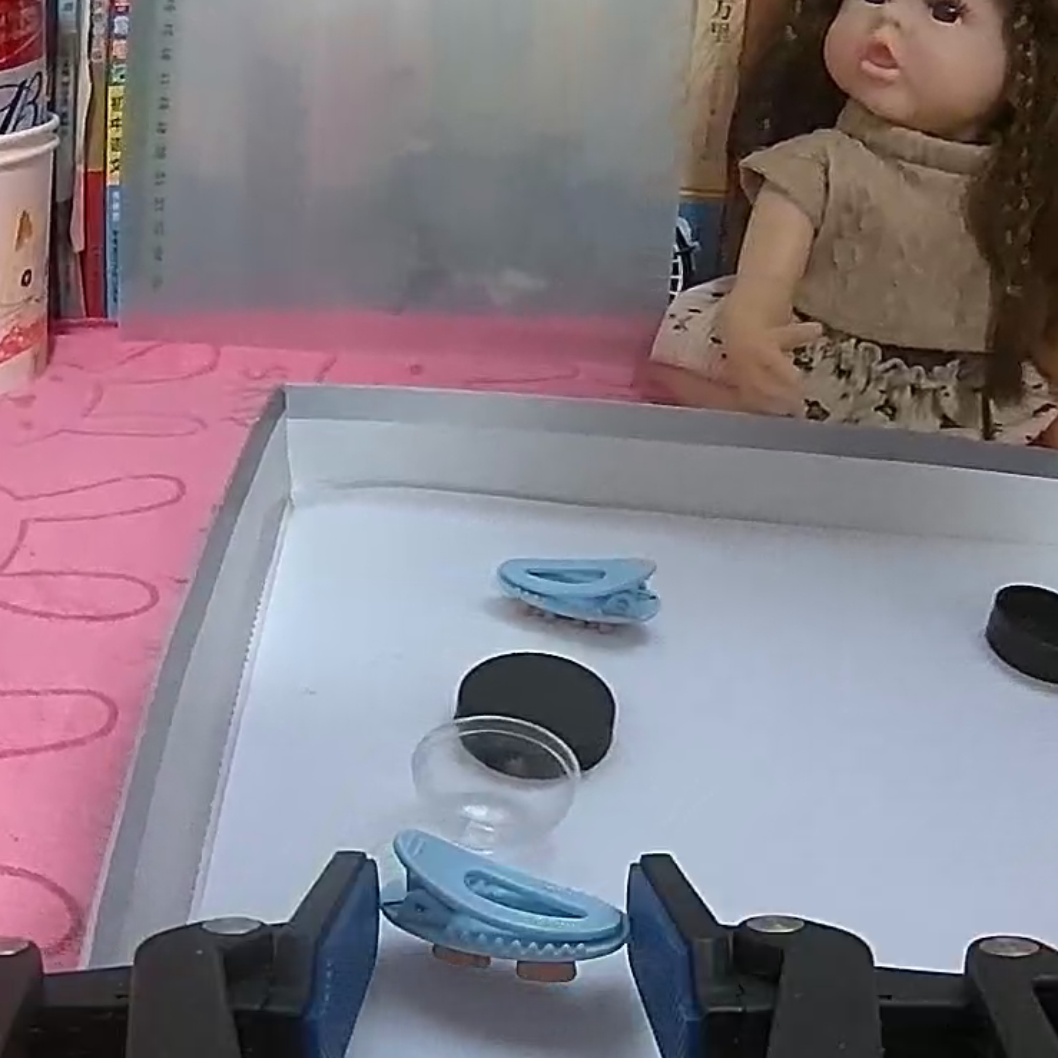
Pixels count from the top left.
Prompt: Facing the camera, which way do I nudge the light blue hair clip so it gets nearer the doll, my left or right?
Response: left

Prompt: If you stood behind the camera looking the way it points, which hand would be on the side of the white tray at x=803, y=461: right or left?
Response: right

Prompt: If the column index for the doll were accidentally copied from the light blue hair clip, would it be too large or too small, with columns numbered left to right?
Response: too small

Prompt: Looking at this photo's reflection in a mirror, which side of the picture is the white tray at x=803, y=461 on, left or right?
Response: left

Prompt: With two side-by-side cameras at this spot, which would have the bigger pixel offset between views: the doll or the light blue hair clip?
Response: the light blue hair clip

